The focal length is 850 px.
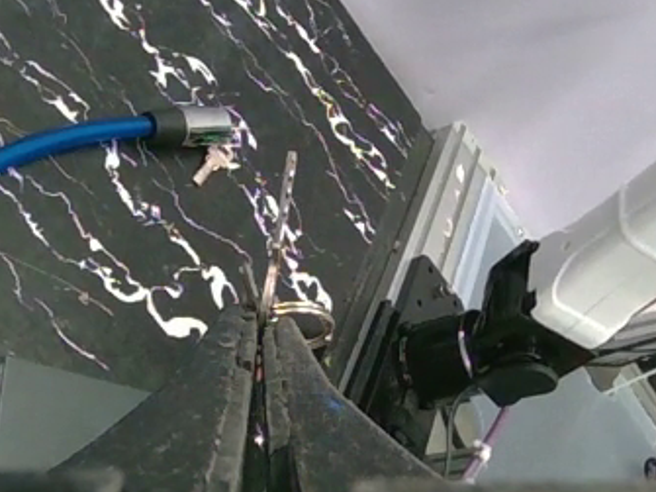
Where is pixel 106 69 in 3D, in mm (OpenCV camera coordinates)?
(-134, -107, 502)

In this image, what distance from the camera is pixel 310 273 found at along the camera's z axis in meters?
0.604

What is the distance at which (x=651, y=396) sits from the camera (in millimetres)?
1066

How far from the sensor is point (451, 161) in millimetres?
824

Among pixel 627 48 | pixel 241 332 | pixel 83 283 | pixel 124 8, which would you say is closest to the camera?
pixel 241 332

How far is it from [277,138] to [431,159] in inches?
9.05

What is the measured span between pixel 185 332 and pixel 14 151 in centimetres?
14.3

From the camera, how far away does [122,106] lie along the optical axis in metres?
0.503

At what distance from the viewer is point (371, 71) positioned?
75.5 centimetres

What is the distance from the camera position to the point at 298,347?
0.122m

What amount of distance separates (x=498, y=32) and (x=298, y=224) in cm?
30.3

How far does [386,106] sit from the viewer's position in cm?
75.9

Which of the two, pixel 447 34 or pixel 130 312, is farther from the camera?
pixel 447 34

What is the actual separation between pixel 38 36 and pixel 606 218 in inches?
13.49

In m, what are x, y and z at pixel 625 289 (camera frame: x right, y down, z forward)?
(0.174, 0.025, 0.511)

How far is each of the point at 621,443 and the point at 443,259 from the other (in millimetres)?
351

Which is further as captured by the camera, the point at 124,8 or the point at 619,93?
the point at 619,93

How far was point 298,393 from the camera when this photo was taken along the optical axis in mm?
103

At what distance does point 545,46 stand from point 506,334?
32.4 cm

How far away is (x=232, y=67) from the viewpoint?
1.969 feet

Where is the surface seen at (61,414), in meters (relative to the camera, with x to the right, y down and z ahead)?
(-0.123, 0.077, 0.383)

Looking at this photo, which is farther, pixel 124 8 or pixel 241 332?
pixel 124 8

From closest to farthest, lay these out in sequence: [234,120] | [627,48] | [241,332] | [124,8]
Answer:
1. [241,332]
2. [124,8]
3. [234,120]
4. [627,48]
